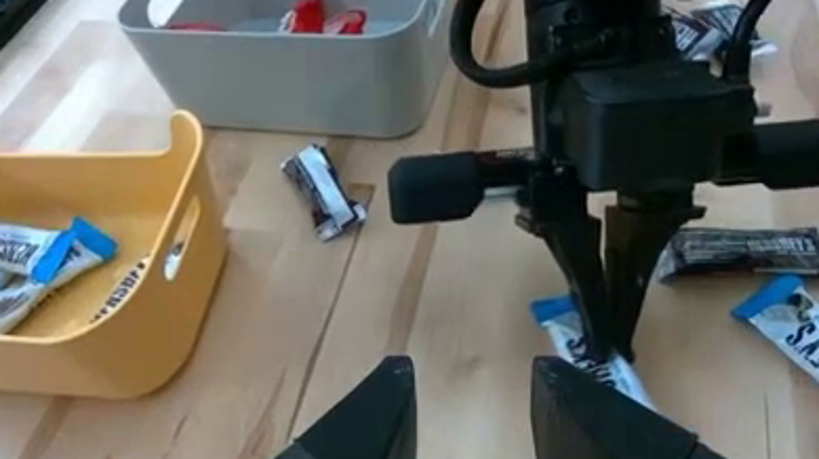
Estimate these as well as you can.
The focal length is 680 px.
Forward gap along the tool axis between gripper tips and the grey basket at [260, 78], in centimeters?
~33.1 centimeters

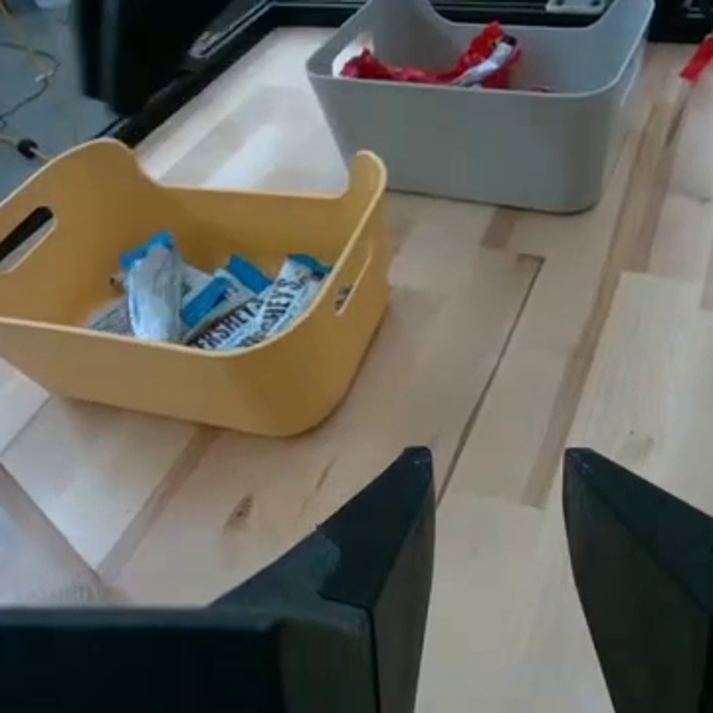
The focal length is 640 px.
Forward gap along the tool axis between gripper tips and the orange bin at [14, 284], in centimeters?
~23.5 centimeters

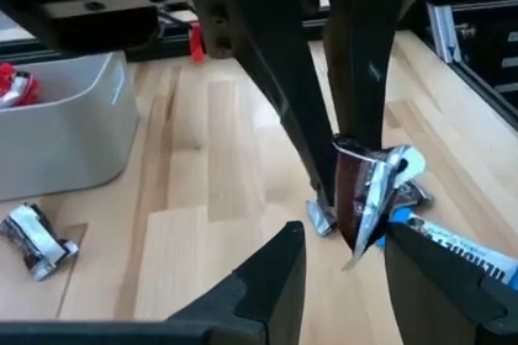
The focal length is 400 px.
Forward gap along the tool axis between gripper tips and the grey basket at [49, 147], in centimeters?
~17.6 centimeters

